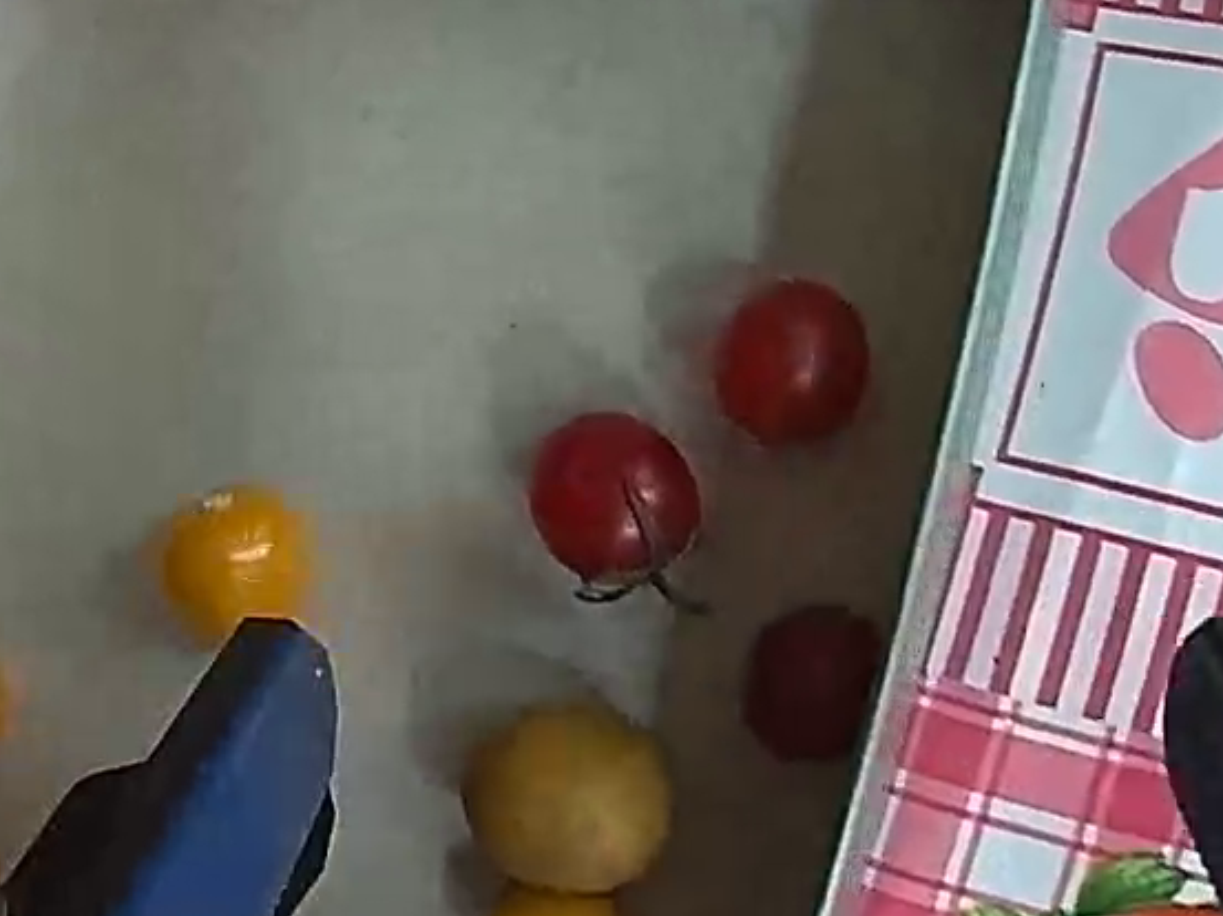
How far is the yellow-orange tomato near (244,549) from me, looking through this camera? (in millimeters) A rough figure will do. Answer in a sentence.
Its depth is about 190 mm.
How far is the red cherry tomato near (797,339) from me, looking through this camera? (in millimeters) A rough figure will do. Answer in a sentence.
Its depth is about 180 mm.
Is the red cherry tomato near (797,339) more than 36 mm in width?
No.
